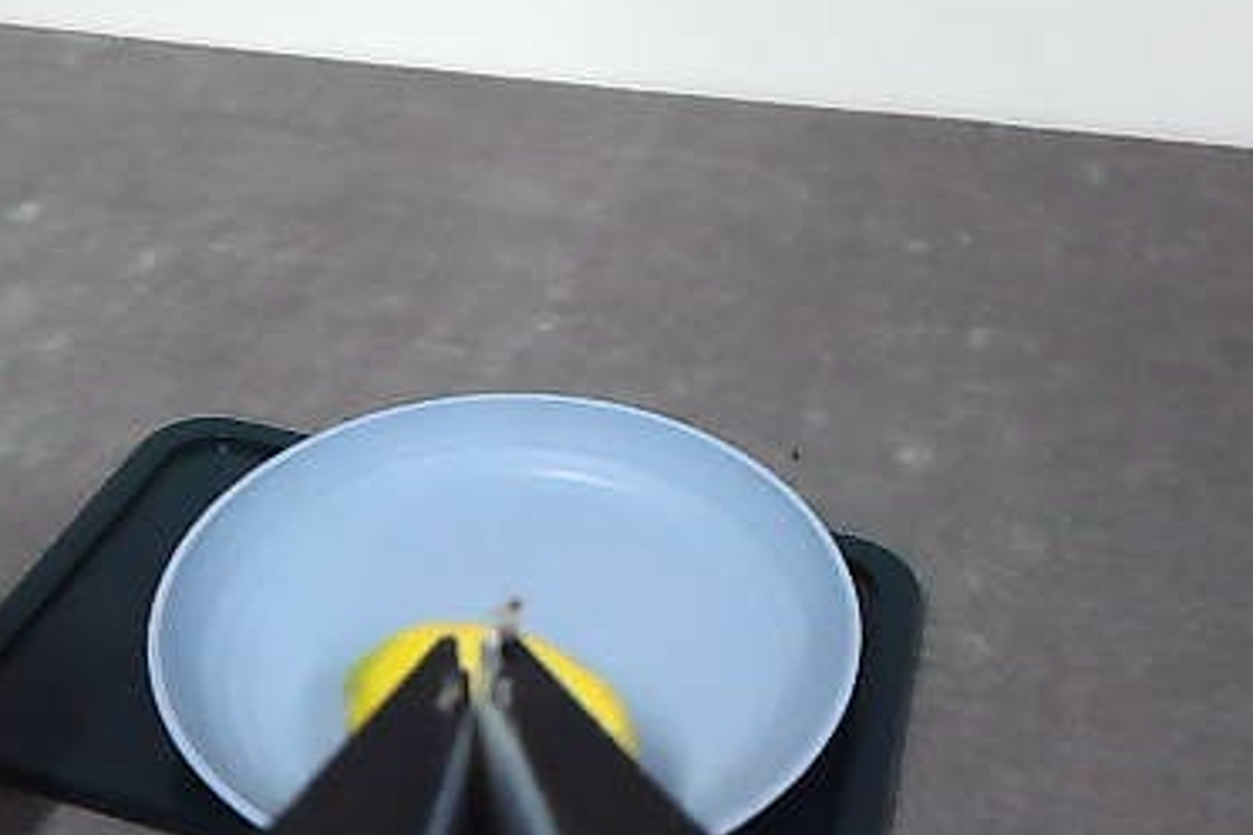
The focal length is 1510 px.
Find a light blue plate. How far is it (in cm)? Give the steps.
Location: (658, 553)
Opposite edges: (157, 604), (857, 619)
Apparent size = √((857 - 157)² + (619 - 604)²) = 700 px
Physical size ≈ 19.7 cm
Distance from the camera = focal length · physical size / apparent size = 1510 · 19.7 / 700 = 42.5 cm
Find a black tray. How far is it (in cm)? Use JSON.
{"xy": [42, 708], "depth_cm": 44.0}
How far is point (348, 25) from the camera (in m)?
0.821
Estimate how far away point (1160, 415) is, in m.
0.544
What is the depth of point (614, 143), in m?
0.742
